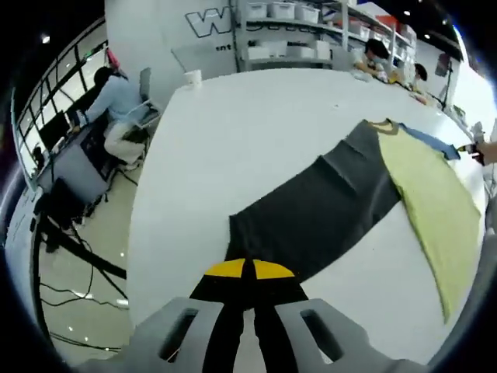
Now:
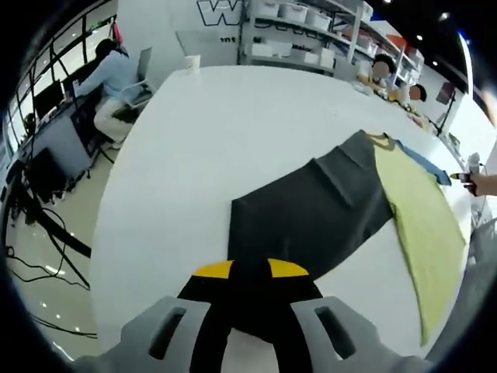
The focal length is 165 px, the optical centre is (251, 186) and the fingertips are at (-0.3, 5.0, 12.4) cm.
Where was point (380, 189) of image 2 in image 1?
[386, 175]
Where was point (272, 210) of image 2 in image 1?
[287, 208]
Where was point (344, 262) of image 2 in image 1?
[353, 248]
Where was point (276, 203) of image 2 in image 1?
[289, 203]
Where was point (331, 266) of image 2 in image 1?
[341, 253]
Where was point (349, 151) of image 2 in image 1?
[353, 142]
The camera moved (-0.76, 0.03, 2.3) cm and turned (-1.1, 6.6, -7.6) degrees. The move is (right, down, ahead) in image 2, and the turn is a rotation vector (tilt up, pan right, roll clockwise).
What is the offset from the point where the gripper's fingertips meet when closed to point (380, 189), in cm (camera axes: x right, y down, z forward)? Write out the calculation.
Match in image 1: (386, 175)
Lens distortion: too large to triangulate
Depth by eye ≈ 19.4 cm
Right of the camera ≈ 19.7 cm
Down from the camera ≈ 0.5 cm
Offset = (right, down, depth) - fingertips = (19.7, 0.5, 19.4) - (-0.3, 5.0, 12.4) = (20.0, -4.5, 7.0) cm
Between the fingers? no
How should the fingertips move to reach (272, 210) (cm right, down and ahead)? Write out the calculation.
Match in image 1: (287, 208)
Lens distortion: small
With the camera's turn undone = (287, 208) rotated by (1.1, -6.6, 7.6) degrees = (265, 208)
Disparity in x = 265 - 272 = -7 px, too small to triangulate
Depth by eye ≈ 16.6 cm
Right of the camera = (x - centre x) * depth / focal length = (272 - 251) * 16.6 / 165 = 2.1 cm
Down from the camera = (y - centre y) * depth / focal length = (210 - 186) * 16.6 / 165 = 2.4 cm
Offset = (right, down, depth) - fingertips = (2.1, 2.4, 16.6) - (-0.3, 5.0, 12.4) = (2.4, -2.6, 4.2) cm
Between the fingers? no
